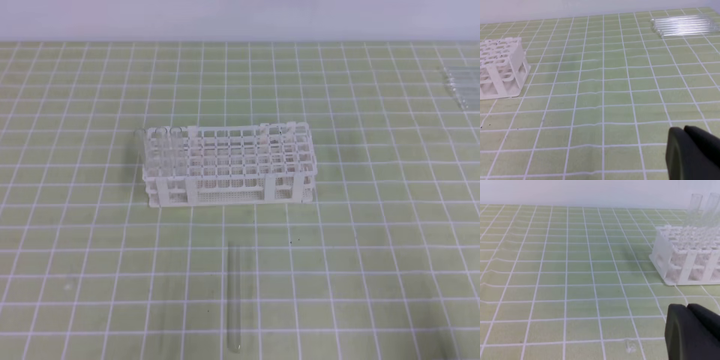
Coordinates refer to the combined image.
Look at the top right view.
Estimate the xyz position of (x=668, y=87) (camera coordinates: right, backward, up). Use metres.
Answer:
(0.124, -0.392, 0.016)

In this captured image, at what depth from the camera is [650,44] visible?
0.53m

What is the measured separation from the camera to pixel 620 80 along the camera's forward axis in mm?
422

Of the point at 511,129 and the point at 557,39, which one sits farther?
the point at 557,39

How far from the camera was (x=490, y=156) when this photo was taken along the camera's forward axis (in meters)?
0.31

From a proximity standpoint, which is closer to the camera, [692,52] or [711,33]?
[692,52]

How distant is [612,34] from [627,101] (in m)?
0.28

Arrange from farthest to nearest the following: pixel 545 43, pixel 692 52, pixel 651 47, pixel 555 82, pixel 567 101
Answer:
pixel 545 43, pixel 651 47, pixel 692 52, pixel 555 82, pixel 567 101

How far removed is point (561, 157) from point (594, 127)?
0.215ft

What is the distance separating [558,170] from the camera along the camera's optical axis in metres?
0.28

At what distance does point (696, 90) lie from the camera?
37.9 centimetres

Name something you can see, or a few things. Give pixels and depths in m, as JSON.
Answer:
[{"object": "rack", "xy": [500, 67], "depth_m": 0.375}]

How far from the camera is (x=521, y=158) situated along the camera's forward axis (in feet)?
0.98

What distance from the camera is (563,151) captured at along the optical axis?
302 mm

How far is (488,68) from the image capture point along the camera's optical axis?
37.0 centimetres

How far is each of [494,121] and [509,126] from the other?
0.100ft

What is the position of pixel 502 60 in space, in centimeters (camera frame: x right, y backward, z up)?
(-15.6, -38.5, 6.1)

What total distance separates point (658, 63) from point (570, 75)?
177 mm
